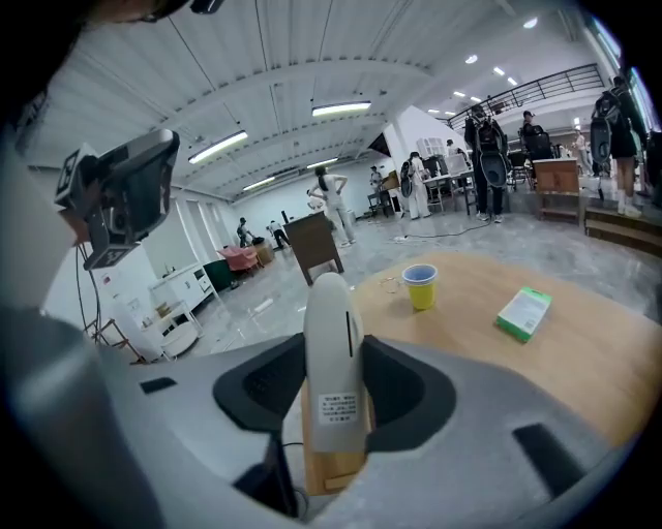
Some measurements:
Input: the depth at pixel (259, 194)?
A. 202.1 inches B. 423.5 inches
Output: A
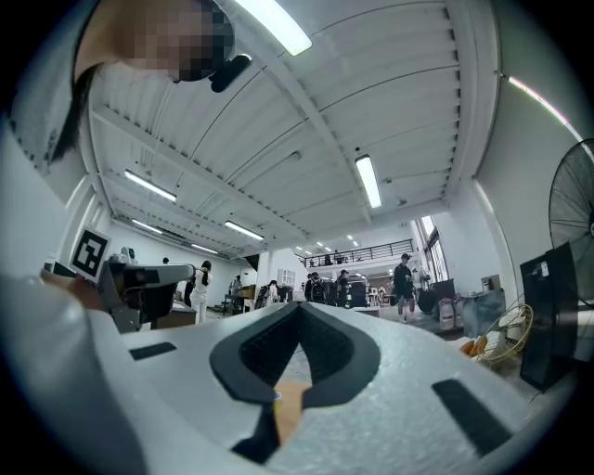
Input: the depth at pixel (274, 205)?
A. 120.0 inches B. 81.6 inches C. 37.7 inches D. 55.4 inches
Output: A
